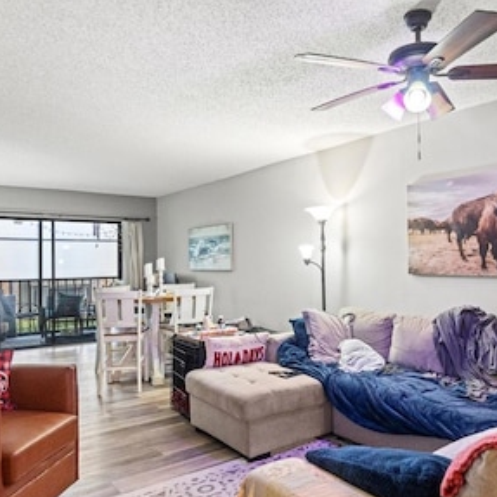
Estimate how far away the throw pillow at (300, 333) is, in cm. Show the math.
Opposite edges: (295, 316), (305, 351)
True span ≈ 31.3 cm
Apparent span = √((305 − 295)² + (351 − 316)²) = 36 px
Focal length ≈ 480 px
Distance = focal length × true span / apparent span = 480 × 31.3 / 36 = 417.3 cm
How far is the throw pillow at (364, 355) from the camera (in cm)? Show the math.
Opposite edges: (337, 362), (385, 362)
True span ≈ 37.5 cm
Apparent span = 385 − 337 = 48 px
Distance = focal length × true span / apparent span = 480 × 37.5 / 48 = 375.0 cm
